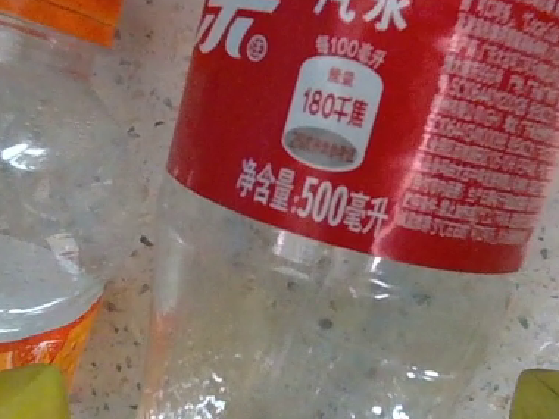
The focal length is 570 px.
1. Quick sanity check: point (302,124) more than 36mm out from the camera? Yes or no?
yes
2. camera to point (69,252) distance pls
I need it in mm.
115mm
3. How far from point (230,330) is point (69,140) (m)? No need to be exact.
0.06m
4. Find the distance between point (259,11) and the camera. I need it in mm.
70mm
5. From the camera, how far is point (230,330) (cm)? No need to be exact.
14cm
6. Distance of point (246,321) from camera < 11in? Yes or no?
yes
